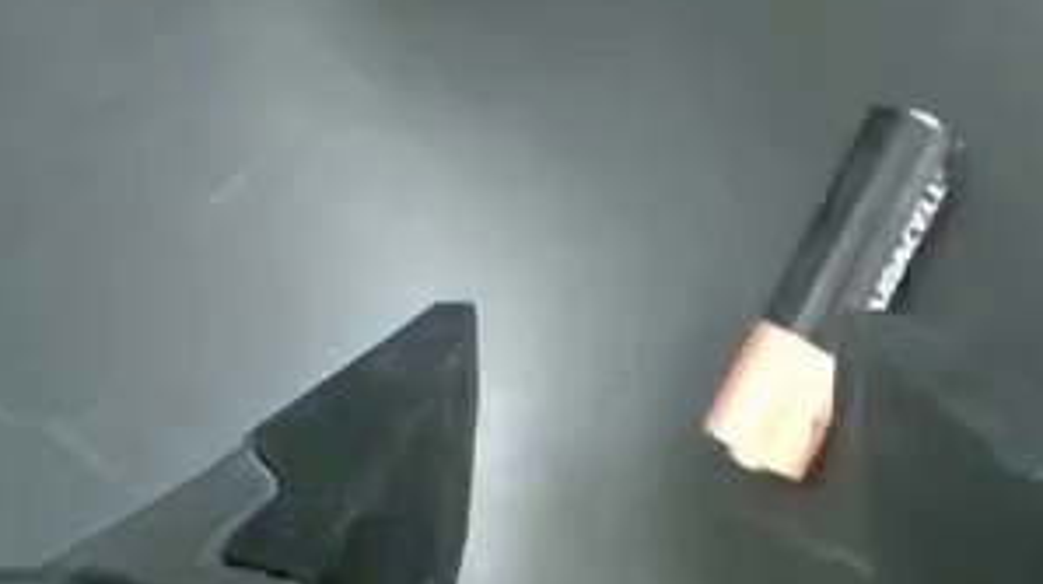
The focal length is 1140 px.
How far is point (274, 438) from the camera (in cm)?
7.7
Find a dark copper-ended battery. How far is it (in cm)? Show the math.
Position in the image: (768, 424)
Endpoints: (745, 466), (924, 113)
Span in pixels = √((924 − 745)² + (466 − 113)²) = 396 px
Physical span ≈ 5.1 cm
Depth = focal length × physical span / span in pixels = 1140 × 5.1 / 396 = 14.7 cm
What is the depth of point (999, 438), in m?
0.08
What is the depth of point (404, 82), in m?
0.18
